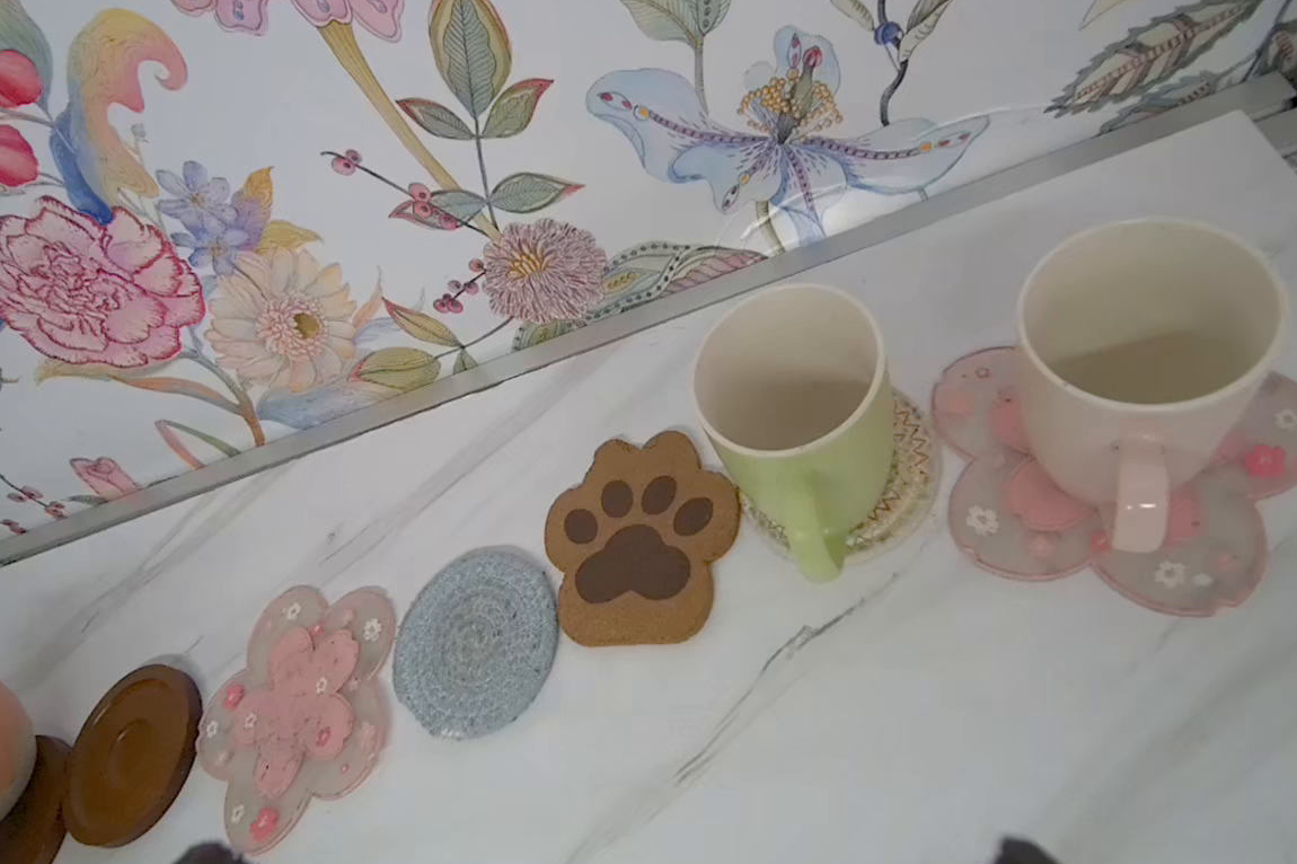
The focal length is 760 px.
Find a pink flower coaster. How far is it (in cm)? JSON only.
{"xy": [1235, 541], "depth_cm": 31.5}
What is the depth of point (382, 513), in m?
0.528
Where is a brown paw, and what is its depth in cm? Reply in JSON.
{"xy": [641, 541], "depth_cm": 42.8}
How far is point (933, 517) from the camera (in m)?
0.373
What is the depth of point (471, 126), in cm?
44.9
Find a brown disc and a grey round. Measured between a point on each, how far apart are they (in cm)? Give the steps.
Brown disc: at (134, 750), depth ≈ 50.6 cm
Grey round: at (475, 659), depth ≈ 43.7 cm
Offset across the image ≈ 25.1 cm
Depth offset = 50.6 - 43.7 = 6.9 cm
Distance = √(offset across the image² + depth offset²) = √(25.1² + 6.9²) = 26.0 cm
